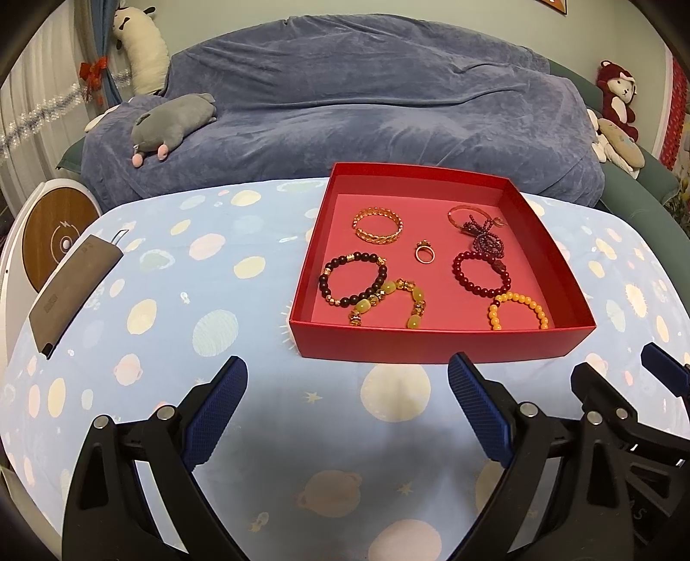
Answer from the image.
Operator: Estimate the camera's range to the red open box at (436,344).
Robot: About 162 millimetres.
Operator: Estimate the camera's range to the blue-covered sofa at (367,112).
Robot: About 795 millimetres.
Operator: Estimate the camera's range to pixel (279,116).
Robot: About 885 millimetres.
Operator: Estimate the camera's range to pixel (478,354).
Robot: About 172 millimetres.
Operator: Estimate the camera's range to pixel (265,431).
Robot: About 156 millimetres.
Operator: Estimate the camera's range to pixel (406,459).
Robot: About 142 millimetres.
